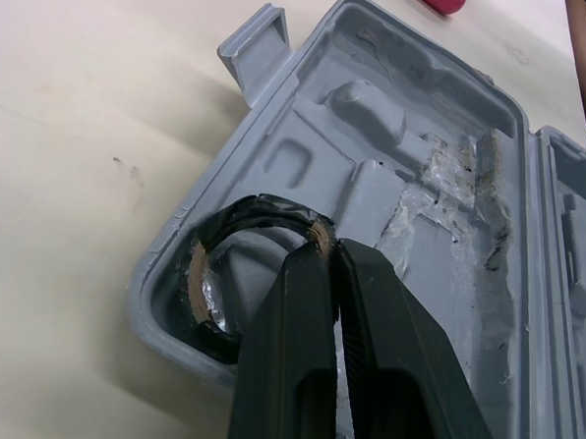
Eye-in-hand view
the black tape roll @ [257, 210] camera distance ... 10.0 cm.
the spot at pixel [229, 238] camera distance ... 11.2 cm.
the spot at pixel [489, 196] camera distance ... 17.1 cm.
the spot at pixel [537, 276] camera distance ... 14.9 cm.
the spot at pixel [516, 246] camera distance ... 15.7 cm.
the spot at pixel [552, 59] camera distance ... 32.3 cm.
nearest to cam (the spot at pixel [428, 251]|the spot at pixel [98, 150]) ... The spot at pixel [98, 150].
